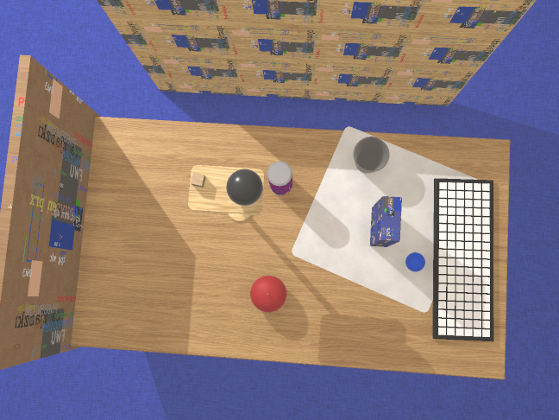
Q: which one closer to camera, the box at (386,221) or the spot at (223,148)?
A: the box at (386,221)
Q: which one closer to camera, the ball at (415,262) or the spot at (86,412)?
A: the ball at (415,262)
Q: please estimate depth for the can at (279,177)
Report lengths in m.
A: 1.27m
